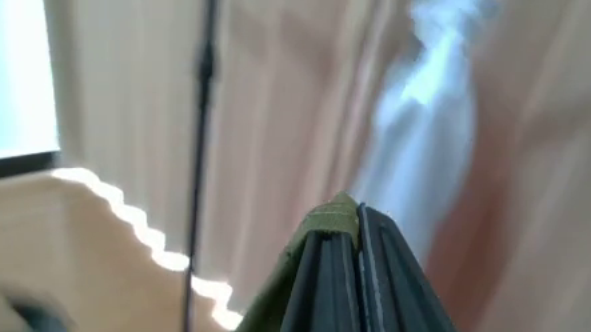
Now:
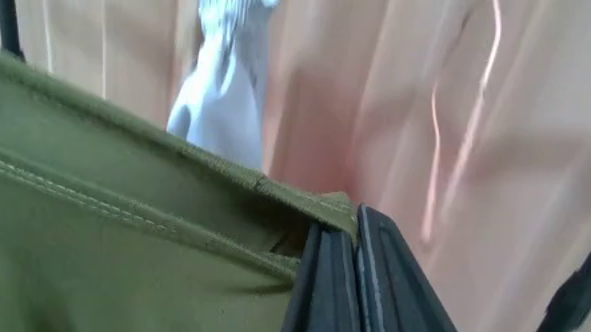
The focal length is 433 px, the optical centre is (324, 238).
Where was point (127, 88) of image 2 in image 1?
[288, 89]
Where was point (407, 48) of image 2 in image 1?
[586, 57]
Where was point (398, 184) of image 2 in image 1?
[554, 200]
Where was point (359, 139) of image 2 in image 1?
[517, 150]
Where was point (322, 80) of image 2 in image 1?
[484, 88]
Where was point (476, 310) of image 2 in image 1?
out of view
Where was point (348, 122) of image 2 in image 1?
[507, 131]
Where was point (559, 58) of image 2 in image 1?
out of view
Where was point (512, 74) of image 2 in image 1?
out of view
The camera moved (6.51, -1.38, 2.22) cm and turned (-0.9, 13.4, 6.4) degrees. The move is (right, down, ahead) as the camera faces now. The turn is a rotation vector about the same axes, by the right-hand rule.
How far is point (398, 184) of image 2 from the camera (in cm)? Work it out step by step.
Same point in image 1: (554, 200)
Lens distortion: small
Corrected for the turn = (554, 200) rotated by (0.9, -13.4, -6.4) degrees = (432, 179)
Shift in x = 432 − 398 = 34 px
Pixels from centre = 432 − 324 = 108 px
Depth = (focal length × move right − pixels from centre × move ahead) / shift = (433 × 6.51 − 108 × 2.22) / 34 = (2818.83 − 239.76) / 34 = 2579.07 / 34 = 75.9 cm
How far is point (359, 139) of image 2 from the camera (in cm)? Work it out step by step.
Same point in image 1: (517, 150)
Lens distortion: small
Corrected for the turn = (517, 150) rotated by (0.9, -13.4, -6.4) degrees = (396, 135)
Shift in x = 396 − 359 = 37 px
Pixels from centre = 396 − 324 = 72 px
Depth = (focal length × move right − pixels from centre × move ahead) / shift = (433 × 6.51 − 72 × 2.22) / 37 = (2818.83 − 159.84) / 37 = 2658.99 / 37 = 71.9 cm
